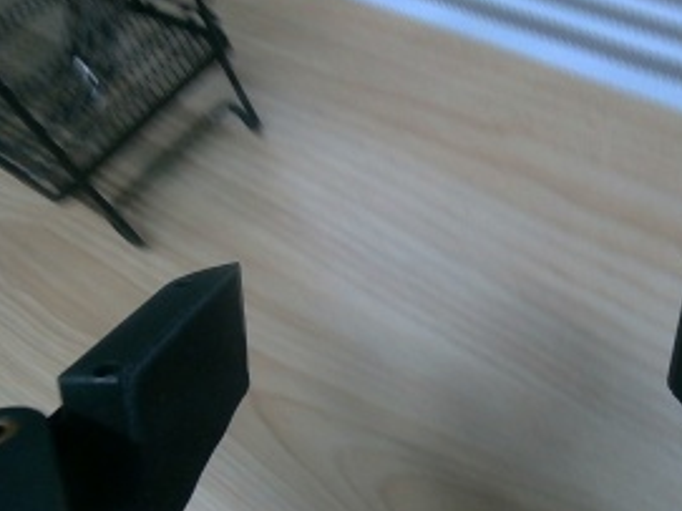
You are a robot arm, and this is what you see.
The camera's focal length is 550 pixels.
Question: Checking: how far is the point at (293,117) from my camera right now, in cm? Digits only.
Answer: 22.3

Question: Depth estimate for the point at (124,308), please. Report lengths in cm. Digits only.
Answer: 18.8

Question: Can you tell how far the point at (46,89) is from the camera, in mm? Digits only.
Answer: 244

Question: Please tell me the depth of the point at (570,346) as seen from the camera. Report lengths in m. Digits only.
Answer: 0.157

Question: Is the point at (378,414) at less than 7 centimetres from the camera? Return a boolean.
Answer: false

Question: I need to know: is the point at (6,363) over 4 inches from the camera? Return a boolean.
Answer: true

